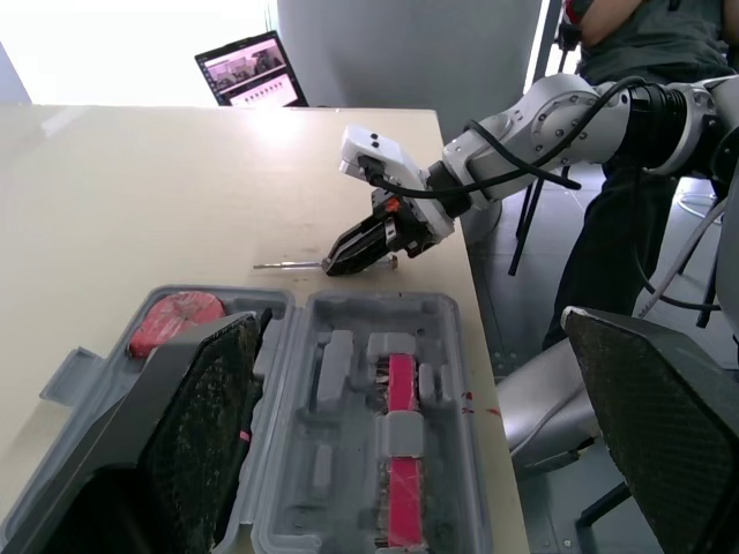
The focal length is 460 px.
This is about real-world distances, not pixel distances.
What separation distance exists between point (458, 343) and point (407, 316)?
0.049 metres

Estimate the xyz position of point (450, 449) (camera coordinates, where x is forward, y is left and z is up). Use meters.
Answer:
(0.263, -0.043, -0.099)

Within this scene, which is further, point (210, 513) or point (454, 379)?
point (454, 379)

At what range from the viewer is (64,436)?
0.250m

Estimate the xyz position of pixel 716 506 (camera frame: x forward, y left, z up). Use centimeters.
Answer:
(6.1, -4.5, -3.0)

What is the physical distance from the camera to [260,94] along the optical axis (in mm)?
1014

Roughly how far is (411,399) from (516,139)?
18.9cm

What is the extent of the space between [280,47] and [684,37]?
857mm

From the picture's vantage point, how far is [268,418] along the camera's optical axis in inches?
10.39

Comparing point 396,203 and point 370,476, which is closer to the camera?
point 370,476

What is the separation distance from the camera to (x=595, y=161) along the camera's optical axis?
1.089ft

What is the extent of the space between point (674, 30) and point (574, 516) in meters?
1.021

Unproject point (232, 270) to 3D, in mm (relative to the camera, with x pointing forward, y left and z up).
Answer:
(397, 124, 6)

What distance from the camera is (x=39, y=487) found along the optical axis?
9.18 inches

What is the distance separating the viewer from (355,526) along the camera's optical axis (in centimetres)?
23.2

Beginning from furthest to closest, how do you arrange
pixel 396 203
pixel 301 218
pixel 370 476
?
pixel 301 218 > pixel 396 203 > pixel 370 476

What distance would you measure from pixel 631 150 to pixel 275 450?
1.030ft

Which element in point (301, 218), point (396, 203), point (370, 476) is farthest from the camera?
point (301, 218)

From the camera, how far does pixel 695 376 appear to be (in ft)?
0.216

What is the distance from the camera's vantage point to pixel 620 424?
0.083m

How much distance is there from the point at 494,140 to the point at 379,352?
0.548 ft

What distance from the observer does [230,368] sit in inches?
3.33
